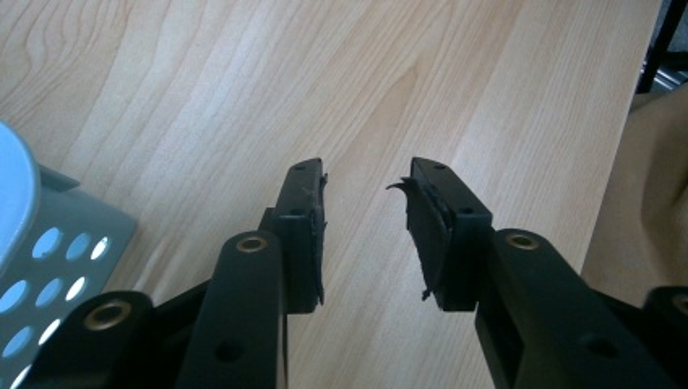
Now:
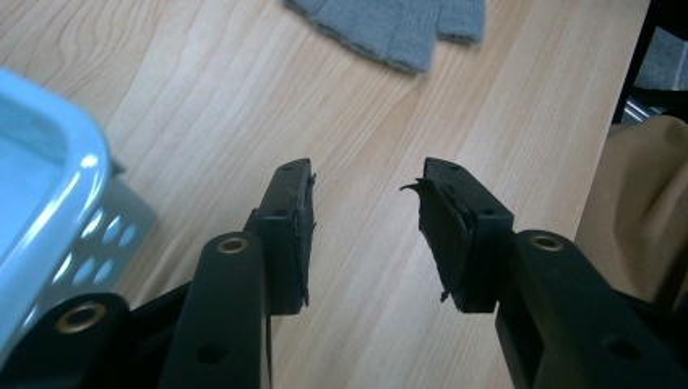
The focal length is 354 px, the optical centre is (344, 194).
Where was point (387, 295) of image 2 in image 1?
[388, 297]
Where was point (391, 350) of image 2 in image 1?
[395, 355]
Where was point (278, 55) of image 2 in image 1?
[260, 43]
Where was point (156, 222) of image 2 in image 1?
[138, 231]
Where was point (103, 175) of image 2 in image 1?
[29, 195]
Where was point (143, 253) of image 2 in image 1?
[126, 264]
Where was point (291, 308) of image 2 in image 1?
on the gripper
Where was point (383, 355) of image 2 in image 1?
[386, 361]
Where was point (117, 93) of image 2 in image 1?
[90, 95]
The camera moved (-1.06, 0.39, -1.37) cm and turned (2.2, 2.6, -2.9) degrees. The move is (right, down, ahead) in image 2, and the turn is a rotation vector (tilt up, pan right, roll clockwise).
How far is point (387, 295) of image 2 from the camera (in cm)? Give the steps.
Match in image 1: (388, 297)
Lens distortion: small
Without the rotation = (388, 297) rotated by (-2.2, -2.6, 2.9) degrees = (367, 313)
Shift in x = 367 - 387 = -20 px
Pixels from centre = 367 - 344 = 23 px
Depth = (focal length · move right - pixels from centre · move ahead) / shift = (354 · (-1.06) - 23 · (-1.37)) / (-20) = (-375.24 - (-31.51)) / (-20) = -343.73 / (-20) = 17.2 cm
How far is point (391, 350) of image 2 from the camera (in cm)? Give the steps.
Match in image 1: (395, 355)
Lens distortion: small
Without the rotation = (395, 355) rotated by (-2.2, -2.6, 2.9) degrees = (371, 373)
Shift in y = 373 - 350 = 23 px
Pixels from centre = 373 - 194 = 179 px
Depth = (focal length · move down - pixels from centre · move ahead) / shift = (354 · 0.39 - 179 · (-1.37)) / 23 = (138.06 - (-245.23)) / 23 = 383.29 / 23 = 16.7 cm
